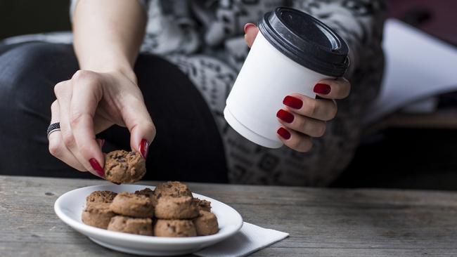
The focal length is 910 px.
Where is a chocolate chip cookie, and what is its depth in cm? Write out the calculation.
Position in the image: (131, 225)
Edge pixels: (109, 223), (152, 227)
Size in the image = sqrt((152 - 109)^2 + (227 - 223)^2) = 43 px
Physical size ≈ 3.7 cm
Distance from the camera = focal length * physical size / size in the image = 910 * 3.7 / 43 = 78.3 cm
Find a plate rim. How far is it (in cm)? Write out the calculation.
Position in the image: (141, 237)
Edge pixels: (55, 213), (237, 232)
Size in the image = sqrt((237 - 55)^2 + (232 - 213)^2) = 183 px
Physical size ≈ 15.4 cm
Distance from the camera = focal length * physical size / size in the image = 910 * 15.4 / 183 = 76.6 cm
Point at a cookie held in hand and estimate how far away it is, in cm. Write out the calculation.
Position in the image: (124, 166)
Edge pixels: (105, 166), (145, 166)
Size in the image = 145 - 105 = 40 px
Physical size ≈ 3.7 cm
Distance from the camera = focal length * physical size / size in the image = 910 * 3.7 / 40 = 84.2 cm
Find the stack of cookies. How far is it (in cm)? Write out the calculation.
Position in the image: (152, 212)
Edge pixels: (84, 209), (215, 216)
Size in the image = sqrt((215 - 84)^2 + (216 - 209)^2) = 131 px
Physical size ≈ 11.4 cm
Distance from the camera = focal length * physical size / size in the image = 910 * 11.4 / 131 = 79.2 cm
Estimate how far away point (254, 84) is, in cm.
91.9
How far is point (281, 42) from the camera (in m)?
0.881
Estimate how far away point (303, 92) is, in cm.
91.7
